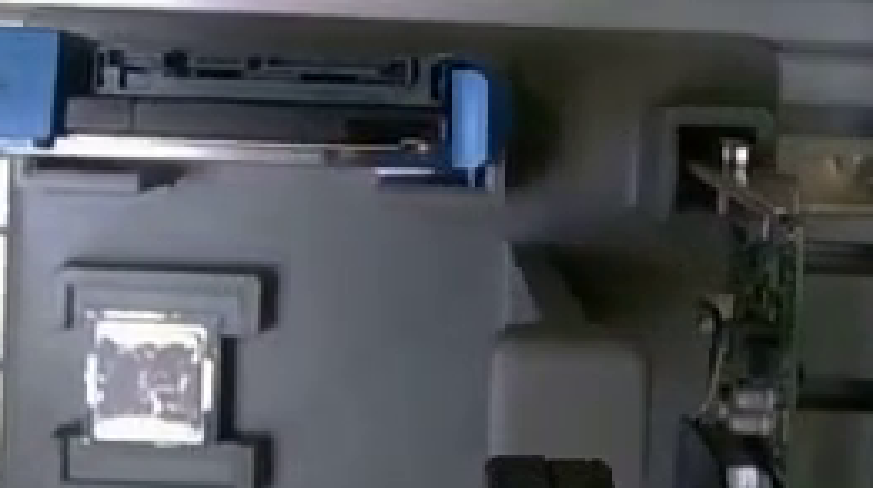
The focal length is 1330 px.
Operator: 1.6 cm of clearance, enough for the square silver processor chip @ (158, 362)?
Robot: No.
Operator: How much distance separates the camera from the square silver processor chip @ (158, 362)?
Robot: 36 cm.
